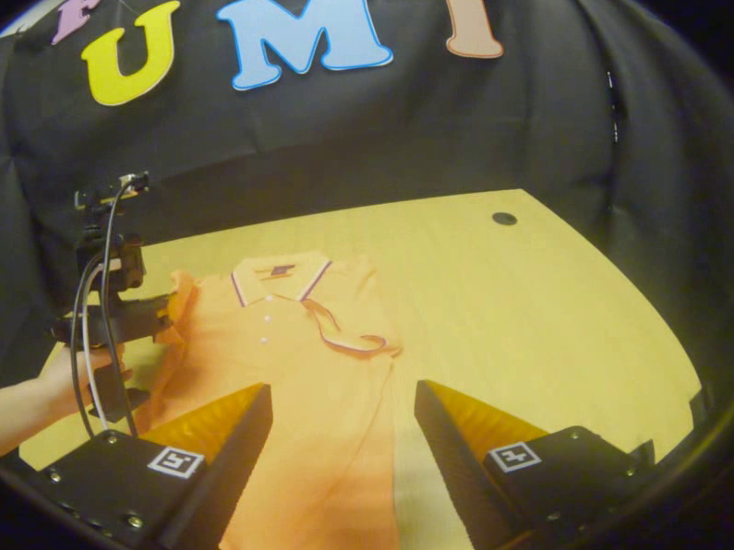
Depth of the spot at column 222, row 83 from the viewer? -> 43.5 centimeters
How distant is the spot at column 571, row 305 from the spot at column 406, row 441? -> 32.2 centimeters
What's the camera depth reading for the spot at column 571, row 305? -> 36.7 centimeters
